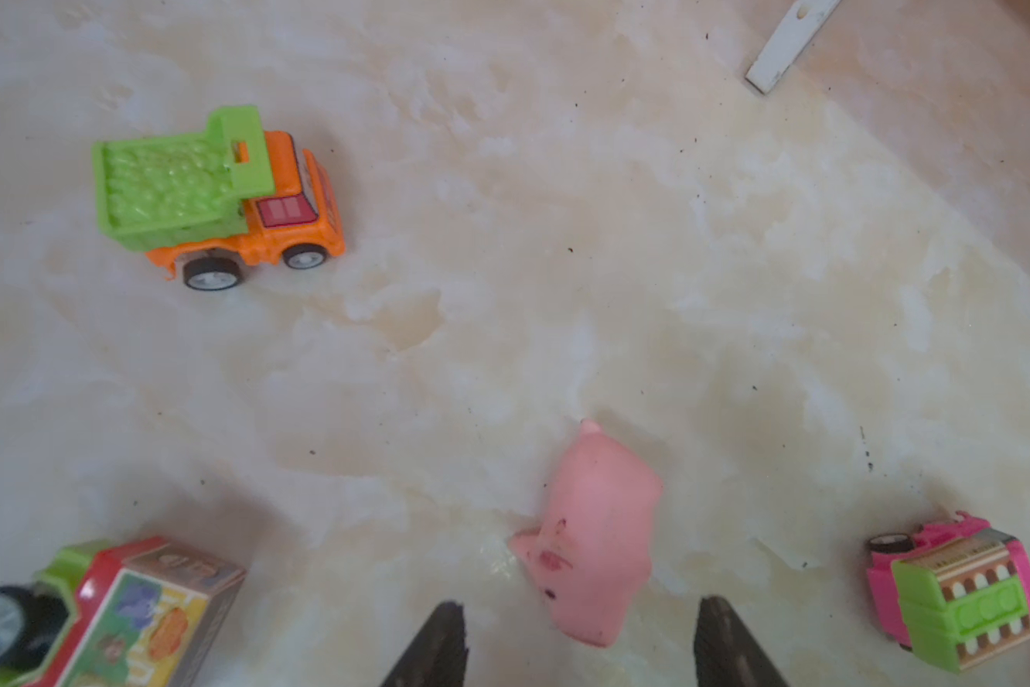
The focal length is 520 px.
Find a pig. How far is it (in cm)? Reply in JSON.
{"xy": [594, 539], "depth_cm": 12.9}
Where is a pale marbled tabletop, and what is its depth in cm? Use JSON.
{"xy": [554, 129], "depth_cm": 18.8}
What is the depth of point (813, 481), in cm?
17.5
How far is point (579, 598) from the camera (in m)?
0.126
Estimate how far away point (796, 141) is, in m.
0.214
